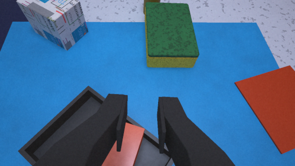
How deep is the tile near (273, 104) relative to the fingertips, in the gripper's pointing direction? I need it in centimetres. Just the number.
12.7
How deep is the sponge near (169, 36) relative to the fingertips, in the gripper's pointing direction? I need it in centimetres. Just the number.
17.8
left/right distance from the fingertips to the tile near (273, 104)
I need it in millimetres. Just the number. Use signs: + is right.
+178
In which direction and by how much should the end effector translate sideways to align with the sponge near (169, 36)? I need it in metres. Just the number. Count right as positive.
+0.034
